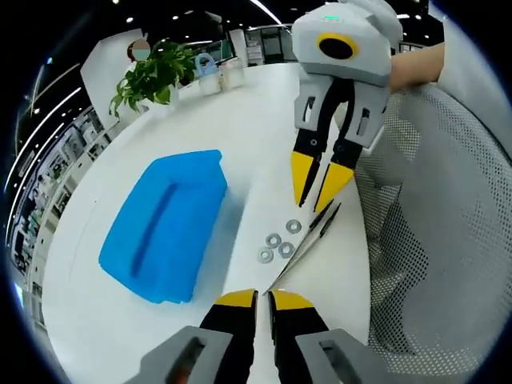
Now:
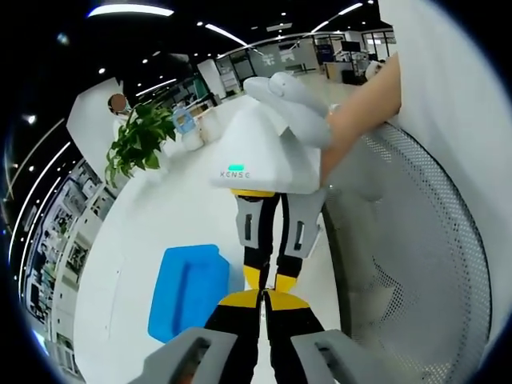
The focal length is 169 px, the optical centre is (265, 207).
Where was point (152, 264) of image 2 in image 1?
hidden
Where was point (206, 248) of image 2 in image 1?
[207, 155]
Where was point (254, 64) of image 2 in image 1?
[283, 43]
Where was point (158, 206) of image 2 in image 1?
[157, 137]
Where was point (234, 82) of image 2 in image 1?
[258, 56]
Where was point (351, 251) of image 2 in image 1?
[377, 204]
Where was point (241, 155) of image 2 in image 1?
moved
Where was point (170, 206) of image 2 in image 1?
[171, 136]
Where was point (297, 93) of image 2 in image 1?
moved
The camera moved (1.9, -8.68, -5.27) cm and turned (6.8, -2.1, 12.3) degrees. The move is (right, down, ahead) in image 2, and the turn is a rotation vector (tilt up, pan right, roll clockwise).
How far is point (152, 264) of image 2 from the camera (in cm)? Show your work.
In image 1: hidden, so can't triangulate
Depth ≈ 32.8 cm
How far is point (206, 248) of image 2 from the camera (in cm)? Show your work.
In image 1: (207, 155)
Lens distortion: too large to triangulate
Depth ≈ 24.4 cm
